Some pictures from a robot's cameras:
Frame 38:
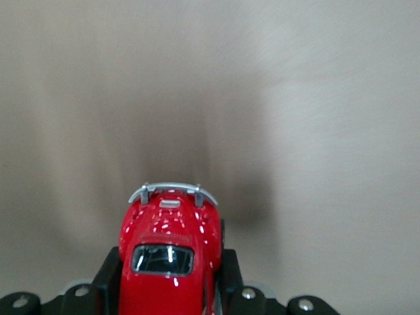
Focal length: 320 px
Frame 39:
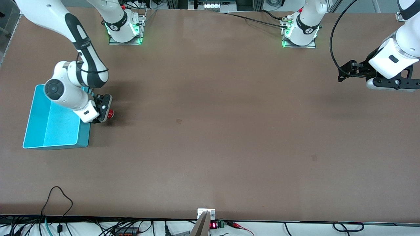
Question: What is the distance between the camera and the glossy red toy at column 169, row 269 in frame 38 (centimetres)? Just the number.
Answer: 12.0

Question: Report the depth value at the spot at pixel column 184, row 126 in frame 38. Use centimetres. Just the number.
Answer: 19.5

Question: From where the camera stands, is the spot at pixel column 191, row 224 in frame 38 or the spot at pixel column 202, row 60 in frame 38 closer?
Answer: spot at pixel column 191, row 224 in frame 38

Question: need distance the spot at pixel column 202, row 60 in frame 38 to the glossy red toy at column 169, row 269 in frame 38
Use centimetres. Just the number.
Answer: 12.0

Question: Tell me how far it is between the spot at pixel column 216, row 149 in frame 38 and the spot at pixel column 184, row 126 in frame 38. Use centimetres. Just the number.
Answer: 2.4

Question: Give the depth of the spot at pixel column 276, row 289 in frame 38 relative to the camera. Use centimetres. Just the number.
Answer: 21.0

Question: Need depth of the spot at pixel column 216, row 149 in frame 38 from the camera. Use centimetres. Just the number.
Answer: 19.6

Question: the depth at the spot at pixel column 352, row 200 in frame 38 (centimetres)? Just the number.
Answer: 19.5

